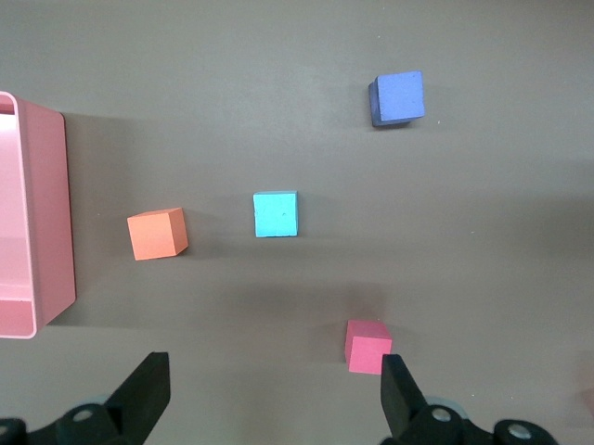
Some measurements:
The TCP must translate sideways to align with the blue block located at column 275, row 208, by 2.4 centimetres to the left.
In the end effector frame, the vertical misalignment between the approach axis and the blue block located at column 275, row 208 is 5.8 centimetres up.
